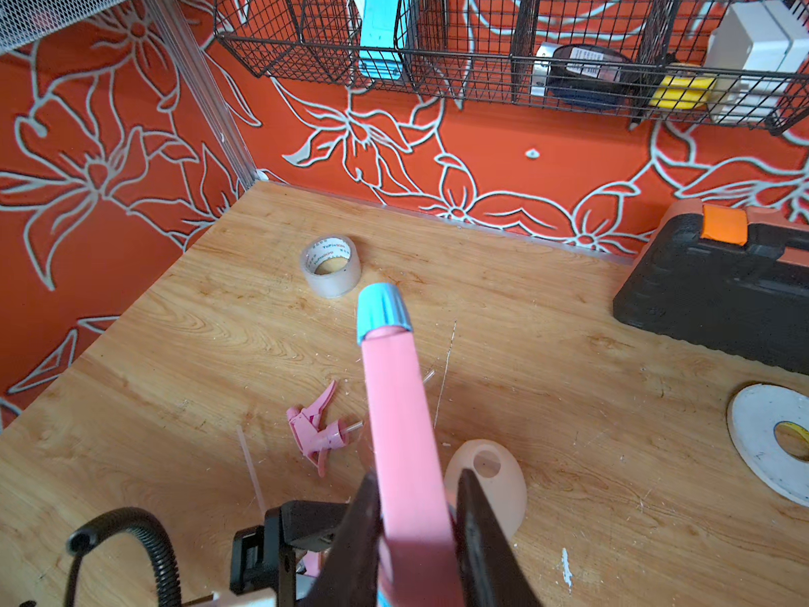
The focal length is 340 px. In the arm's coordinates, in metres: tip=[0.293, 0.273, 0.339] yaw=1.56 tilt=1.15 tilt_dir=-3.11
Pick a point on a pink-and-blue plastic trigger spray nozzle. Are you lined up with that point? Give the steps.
Pink-and-blue plastic trigger spray nozzle: at (398, 399)
Going straight down, the gripper lands at: (423, 489)
Offset right in the image ≈ -0.005 m
Offset up in the image ≈ 0.016 m
Image right, in the arm's axes = (cos(yaw), sin(yaw)) = (cos(1.56), sin(1.56)) = (0.011, 1.000)
Image up, in the arm's axes = (-sin(yaw), cos(yaw)) = (-1.000, 0.011)
Move = offset right × image right + offset up × image up = -0.005 × (0.011, 1.000) + 0.016 × (-1.000, 0.011) = (-0.016, -0.005) m
New position = tip + move = (0.293, 0.273) + (-0.016, -0.005) = (0.277, 0.268) m
Distance to move = √((-0.016)² + (-0.005)²) = 0.017 m
Lined up (within 0.02 m)? 0.017 < 0.02, so yes
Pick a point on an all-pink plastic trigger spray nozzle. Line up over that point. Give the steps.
All-pink plastic trigger spray nozzle: at (314, 425)
Going straight down, the gripper lands at: (423, 489)
Offset right in the image ≈ -0.166 m
Offset up in the image ≈ 0.129 m
Image right, in the arm's axes = (cos(yaw), sin(yaw)) = (cos(1.56), sin(1.56)) = (0.011, 1.000)
Image up, in the arm's axes = (-sin(yaw), cos(yaw)) = (-1.000, 0.011)
Move = offset right × image right + offset up × image up = -0.166 × (0.011, 1.000) + 0.129 × (-1.000, 0.011) = (-0.131, -0.165) m
New position = tip + move = (0.293, 0.273) + (-0.131, -0.165) = (0.162, 0.108) m
Distance to move = √((-0.131)² + (-0.165)²) = 0.211 m
Already lined up (within 0.02 m)? 0.211 ≥ 0.02, so no
